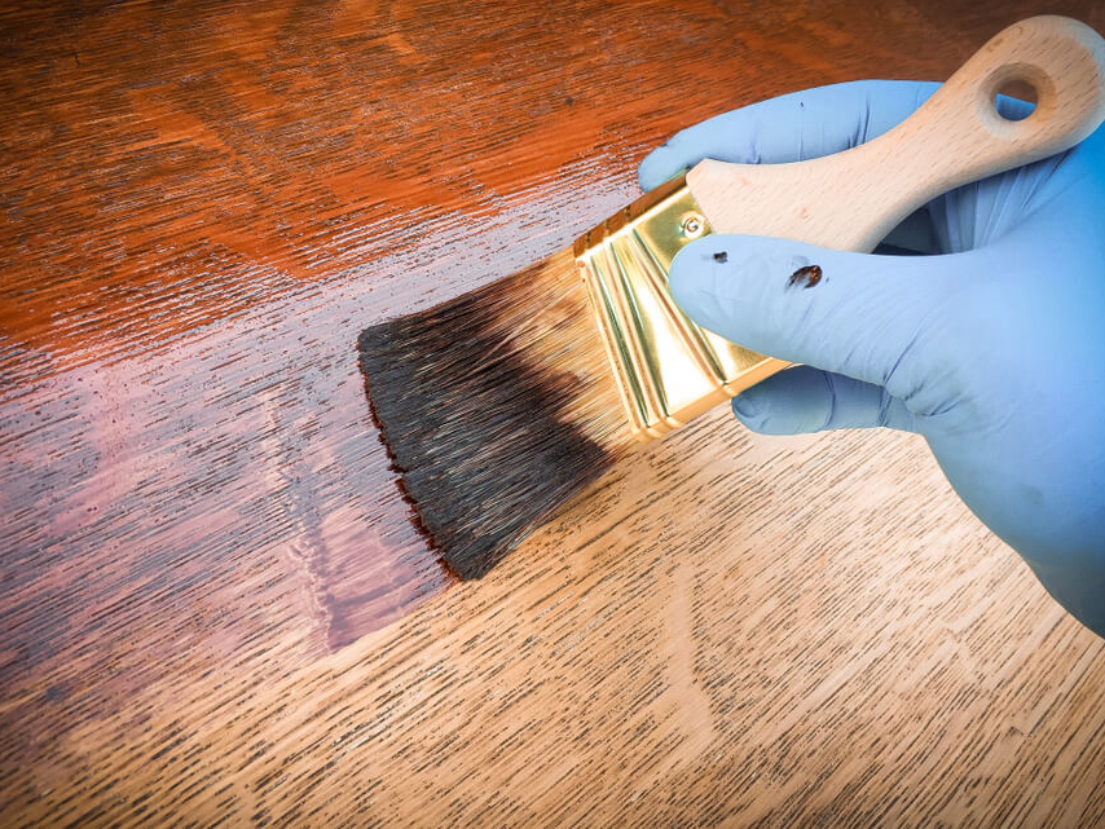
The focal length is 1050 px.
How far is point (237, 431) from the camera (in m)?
0.245
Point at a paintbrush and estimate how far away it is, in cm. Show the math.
Position in the image: (619, 322)
Opposite edges: (401, 467), (1100, 38)
Span in pixels = sqrt((1100 - 401)**2 + (467 - 38)**2) = 820 px
Real span ~ 19.5 cm
Distance from the camera = focal length * real span / span in pixels = 1050 * 19.5 / 820 = 25.0 cm
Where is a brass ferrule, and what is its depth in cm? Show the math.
Position in the image: (652, 318)
Opposite edges: (626, 207), (689, 419)
Span in pixels = sqrt((689 - 626)**2 + (419 - 207)**2) = 221 px
Real span ~ 5.3 cm
Distance from the camera = focal length * real span / span in pixels = 1050 * 5.3 / 221 = 25.2 cm
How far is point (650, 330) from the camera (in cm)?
25.5
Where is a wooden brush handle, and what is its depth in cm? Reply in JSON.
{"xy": [924, 144], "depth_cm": 22.7}
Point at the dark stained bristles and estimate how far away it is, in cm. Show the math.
Position in the image: (494, 409)
Opposite edges: (456, 572), (536, 264)
Span in pixels = sqrt((536 - 456)**2 + (572 - 264)**2) = 318 px
Real span ~ 7.7 cm
Distance from the camera = focal length * real span / span in pixels = 1050 * 7.7 / 318 = 25.4 cm
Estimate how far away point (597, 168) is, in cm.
30.4
